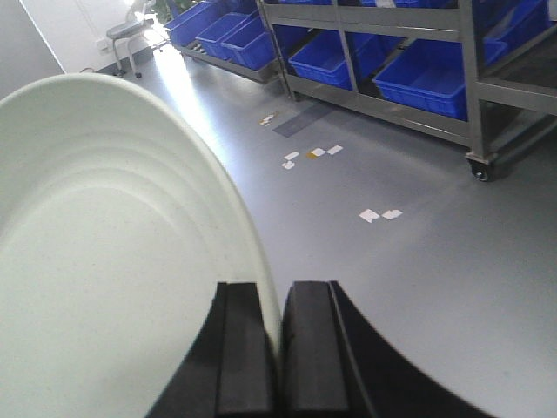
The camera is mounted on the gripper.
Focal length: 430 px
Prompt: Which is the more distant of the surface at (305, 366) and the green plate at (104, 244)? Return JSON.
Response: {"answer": "green plate at (104, 244)"}

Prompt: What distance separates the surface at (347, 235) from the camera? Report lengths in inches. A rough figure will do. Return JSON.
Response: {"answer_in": 61}

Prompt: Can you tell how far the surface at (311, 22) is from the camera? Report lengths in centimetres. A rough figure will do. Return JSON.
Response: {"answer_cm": 202}

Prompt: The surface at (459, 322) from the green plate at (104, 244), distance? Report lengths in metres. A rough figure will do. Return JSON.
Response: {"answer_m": 1.14}

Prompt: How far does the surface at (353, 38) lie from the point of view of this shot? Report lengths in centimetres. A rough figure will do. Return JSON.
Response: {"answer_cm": 193}

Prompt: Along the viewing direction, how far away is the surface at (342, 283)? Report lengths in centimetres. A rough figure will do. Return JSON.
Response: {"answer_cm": 143}

